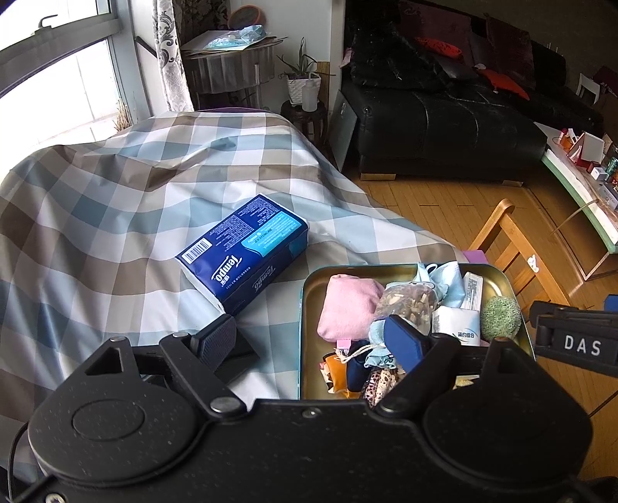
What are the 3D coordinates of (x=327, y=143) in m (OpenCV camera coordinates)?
(0.073, -0.513, 1.289)

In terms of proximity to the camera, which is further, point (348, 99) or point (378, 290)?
point (348, 99)

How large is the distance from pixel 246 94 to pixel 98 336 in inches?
43.10

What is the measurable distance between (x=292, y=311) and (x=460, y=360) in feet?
0.941

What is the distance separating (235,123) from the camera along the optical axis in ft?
2.208

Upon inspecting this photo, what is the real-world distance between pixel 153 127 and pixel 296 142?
1.268 ft

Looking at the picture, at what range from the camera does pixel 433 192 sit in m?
1.140

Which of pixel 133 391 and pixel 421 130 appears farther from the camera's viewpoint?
pixel 421 130

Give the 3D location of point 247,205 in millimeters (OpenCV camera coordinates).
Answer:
(-90, -67, 397)

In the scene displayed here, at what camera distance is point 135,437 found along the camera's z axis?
0.043 meters

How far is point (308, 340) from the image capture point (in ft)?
1.053

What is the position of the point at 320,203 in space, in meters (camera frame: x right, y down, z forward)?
(0.014, -0.081, 0.467)

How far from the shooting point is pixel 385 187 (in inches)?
45.14

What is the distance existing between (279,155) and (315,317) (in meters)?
0.381

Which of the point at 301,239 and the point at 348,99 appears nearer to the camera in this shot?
the point at 301,239

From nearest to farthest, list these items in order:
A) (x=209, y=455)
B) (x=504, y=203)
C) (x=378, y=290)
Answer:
(x=209, y=455)
(x=378, y=290)
(x=504, y=203)

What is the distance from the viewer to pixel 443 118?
0.929m

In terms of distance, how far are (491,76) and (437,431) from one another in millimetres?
2227

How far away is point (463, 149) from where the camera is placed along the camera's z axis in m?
1.008

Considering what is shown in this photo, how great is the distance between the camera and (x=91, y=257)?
1.219 ft

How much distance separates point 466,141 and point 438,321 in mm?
1003

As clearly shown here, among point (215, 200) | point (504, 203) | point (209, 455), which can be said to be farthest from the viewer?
point (215, 200)

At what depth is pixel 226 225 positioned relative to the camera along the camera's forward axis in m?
0.372
